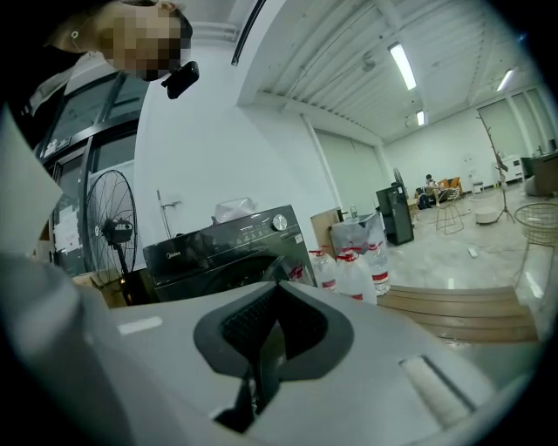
Can you tell how far the washing machine at pixel 226,249 is from the camera? Roughly is fine. Answer in a sentence.
Answer: I'd say 41 cm.
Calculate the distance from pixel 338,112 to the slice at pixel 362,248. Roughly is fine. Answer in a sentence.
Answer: There isn't a slice in this view.
